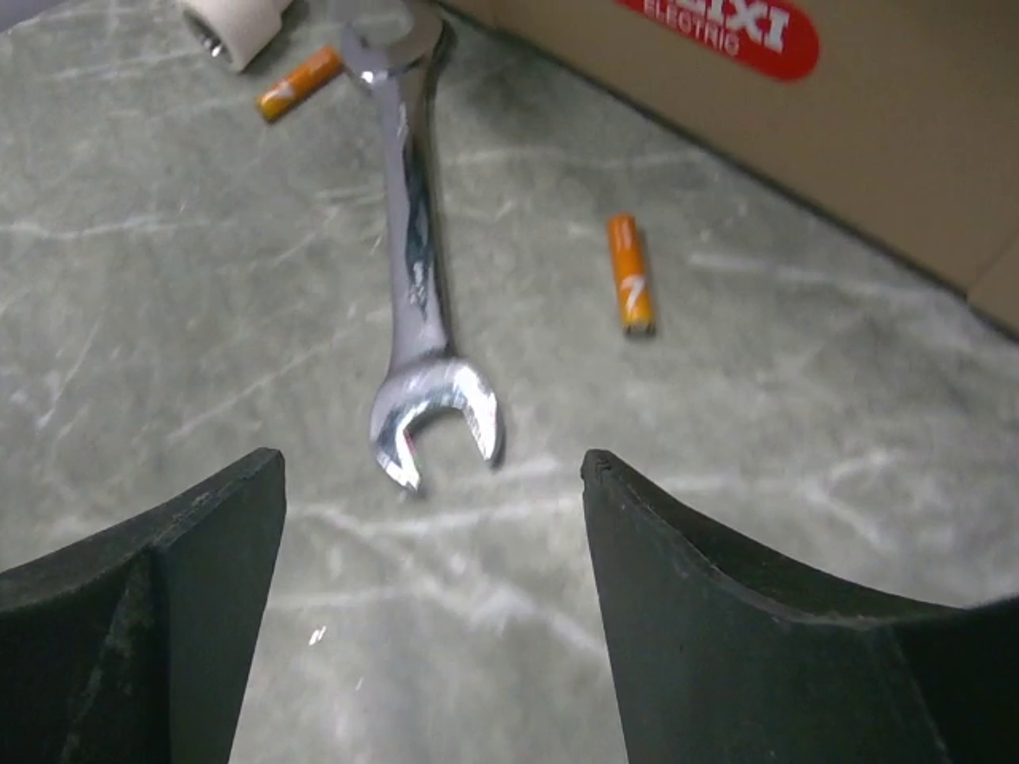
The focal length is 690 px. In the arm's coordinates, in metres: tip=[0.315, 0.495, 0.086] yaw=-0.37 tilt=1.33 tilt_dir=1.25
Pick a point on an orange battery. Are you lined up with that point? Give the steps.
Orange battery: pixel (316, 72)
Where the gripper would land if it went straight down: (490, 542)
Gap right in the picture ~ -0.071 m
Gap up in the picture ~ 0.207 m
Picture right, in the arm's axes = (cos(yaw), sin(yaw)) = (cos(-0.37), sin(-0.37)) = (0.932, -0.362)
Picture up, in the arm's axes = (-sin(yaw), cos(yaw)) = (0.362, 0.932)
Move = gap right * picture right + gap up * picture up = -0.071 * (0.932, -0.362) + 0.207 * (0.362, 0.932) = (0.009, 0.219) m
Goal = tip + move = (0.315, 0.495) + (0.009, 0.219) = (0.324, 0.714) m
Distance to move = sqrt(0.009**2 + 0.219**2) = 0.219 m
Lined up (within 0.02 m)? 0.219 >= 0.02, so no
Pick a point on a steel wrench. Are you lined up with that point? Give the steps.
Steel wrench: pixel (432, 385)
Where the gripper would land if it went straight down: (490, 542)
Gap right in the picture ~ -0.016 m
Gap up in the picture ~ 0.050 m
Picture right, in the arm's axes = (cos(yaw), sin(yaw)) = (cos(-0.37), sin(-0.37)) = (0.932, -0.362)
Picture up, in the arm's axes = (-sin(yaw), cos(yaw)) = (0.362, 0.932)
Move = gap right * picture right + gap up * picture up = -0.016 * (0.932, -0.362) + 0.050 * (0.362, 0.932) = (0.003, 0.052) m
Goal = tip + move = (0.315, 0.495) + (0.003, 0.052) = (0.318, 0.547) m
Distance to move = sqrt(0.003**2 + 0.052**2) = 0.052 m
Lined up (within 0.02 m)? 0.052 >= 0.02, so no
